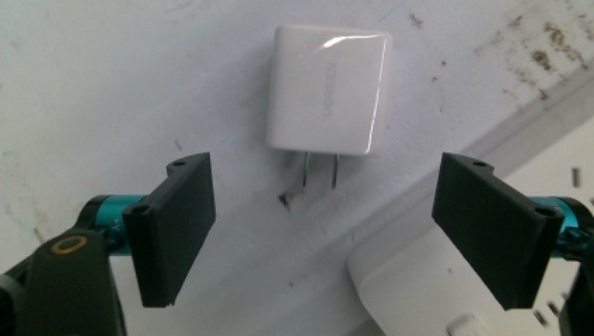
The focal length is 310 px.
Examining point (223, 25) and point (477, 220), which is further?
point (223, 25)

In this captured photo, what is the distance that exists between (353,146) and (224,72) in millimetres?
73

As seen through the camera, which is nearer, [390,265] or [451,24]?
[390,265]

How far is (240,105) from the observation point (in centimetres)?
14.5

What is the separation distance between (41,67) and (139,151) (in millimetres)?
62

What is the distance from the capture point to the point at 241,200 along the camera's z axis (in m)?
0.148

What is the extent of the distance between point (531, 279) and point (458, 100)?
9.6 centimetres

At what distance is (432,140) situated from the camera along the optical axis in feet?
0.471

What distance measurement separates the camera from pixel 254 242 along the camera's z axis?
0.491 ft

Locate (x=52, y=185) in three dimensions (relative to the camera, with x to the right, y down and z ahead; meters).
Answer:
(-0.122, 0.009, 0.150)

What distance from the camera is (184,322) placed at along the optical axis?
0.153 meters

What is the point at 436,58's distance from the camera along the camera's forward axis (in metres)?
0.141

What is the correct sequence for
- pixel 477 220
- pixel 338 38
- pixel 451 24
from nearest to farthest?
pixel 477 220, pixel 338 38, pixel 451 24

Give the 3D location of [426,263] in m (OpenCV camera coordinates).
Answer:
(0.051, 0.037, 0.118)

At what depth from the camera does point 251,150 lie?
146mm

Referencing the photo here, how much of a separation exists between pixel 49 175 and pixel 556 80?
0.247m

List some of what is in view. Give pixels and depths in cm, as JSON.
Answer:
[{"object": "charger", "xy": [329, 91], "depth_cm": 11.5}]

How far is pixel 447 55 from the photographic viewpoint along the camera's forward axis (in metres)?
0.141
